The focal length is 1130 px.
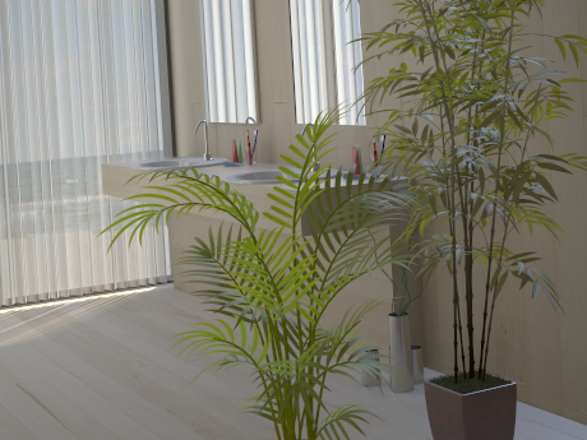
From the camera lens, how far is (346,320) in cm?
495

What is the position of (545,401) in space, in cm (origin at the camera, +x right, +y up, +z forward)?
(88, -63, 403)

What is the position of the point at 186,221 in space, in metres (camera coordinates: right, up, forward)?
(-0.60, 0.00, 6.46)

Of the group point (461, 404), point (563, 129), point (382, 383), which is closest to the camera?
point (461, 404)

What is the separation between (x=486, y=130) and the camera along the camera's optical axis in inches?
131

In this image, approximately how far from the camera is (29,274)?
644 centimetres

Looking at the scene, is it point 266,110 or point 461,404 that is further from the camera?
point 266,110

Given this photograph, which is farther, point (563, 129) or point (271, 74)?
point (271, 74)

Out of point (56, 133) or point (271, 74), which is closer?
point (271, 74)

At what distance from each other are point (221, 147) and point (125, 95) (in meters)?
0.73

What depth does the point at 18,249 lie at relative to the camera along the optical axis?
6.38 meters

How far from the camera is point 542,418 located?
155 inches

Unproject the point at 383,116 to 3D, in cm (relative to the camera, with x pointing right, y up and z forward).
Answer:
(38, 44, 474)

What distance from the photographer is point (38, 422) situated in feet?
14.0

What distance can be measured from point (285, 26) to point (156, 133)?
152 cm

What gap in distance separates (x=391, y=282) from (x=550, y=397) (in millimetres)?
854

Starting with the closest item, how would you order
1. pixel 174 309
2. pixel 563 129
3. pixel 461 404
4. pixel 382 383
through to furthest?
1. pixel 461 404
2. pixel 563 129
3. pixel 382 383
4. pixel 174 309

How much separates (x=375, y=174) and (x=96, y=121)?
3.64 meters

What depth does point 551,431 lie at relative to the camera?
380 cm

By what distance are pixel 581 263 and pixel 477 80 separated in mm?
955

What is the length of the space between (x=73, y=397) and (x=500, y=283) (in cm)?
203

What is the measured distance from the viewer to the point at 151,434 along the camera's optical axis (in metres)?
4.05

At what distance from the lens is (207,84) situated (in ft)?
20.6
